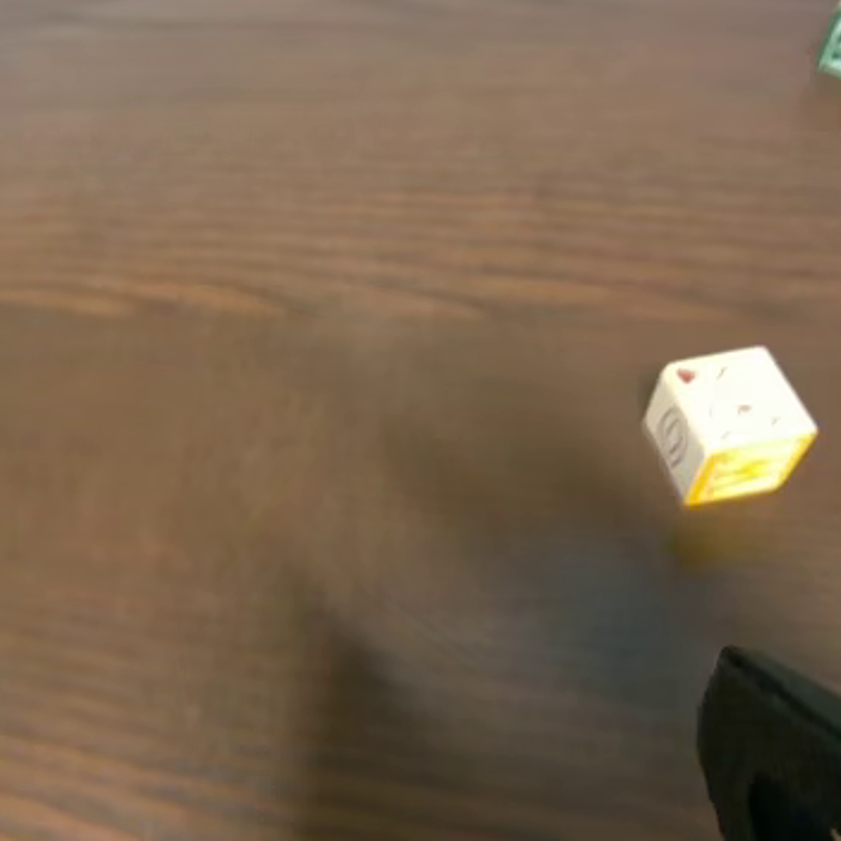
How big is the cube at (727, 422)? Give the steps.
Real span: about 4.3 cm
Endpoints: (695, 360), (763, 492)
Span in the image = sqrt((763 - 695)^2 + (492 - 360)^2) = 148 px
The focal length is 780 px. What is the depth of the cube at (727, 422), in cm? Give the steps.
Distance = focal length * real span / span in the image = 780 * 4.3 / 148 = 22.7 cm
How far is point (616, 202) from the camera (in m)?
0.308
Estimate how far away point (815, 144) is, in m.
0.317
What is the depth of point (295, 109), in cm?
37.5
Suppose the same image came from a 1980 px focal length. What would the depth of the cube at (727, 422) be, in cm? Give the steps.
Distance = focal length * real span / span in the image = 1980 * 4.3 / 148 = 57.5 cm
